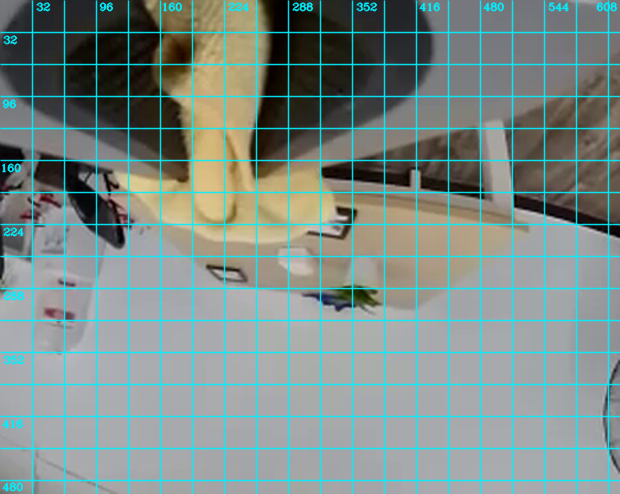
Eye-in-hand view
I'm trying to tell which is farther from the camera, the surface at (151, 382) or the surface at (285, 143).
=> surface at (151, 382)
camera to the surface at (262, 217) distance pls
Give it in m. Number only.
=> 0.125
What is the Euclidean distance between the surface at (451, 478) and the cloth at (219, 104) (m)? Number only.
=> 1.812
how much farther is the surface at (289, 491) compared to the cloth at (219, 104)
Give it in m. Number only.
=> 1.175
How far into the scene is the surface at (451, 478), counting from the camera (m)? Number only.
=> 1.294
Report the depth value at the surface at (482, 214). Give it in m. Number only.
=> 0.661
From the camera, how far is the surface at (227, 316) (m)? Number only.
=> 1.605
